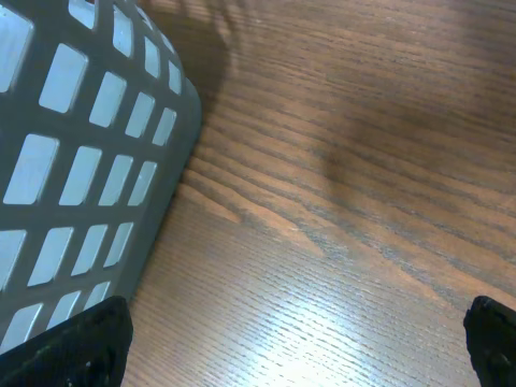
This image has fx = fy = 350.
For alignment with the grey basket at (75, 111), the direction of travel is left.
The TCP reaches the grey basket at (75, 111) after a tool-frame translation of 7.7 cm to the left, 4.4 cm up and 5.3 cm forward.
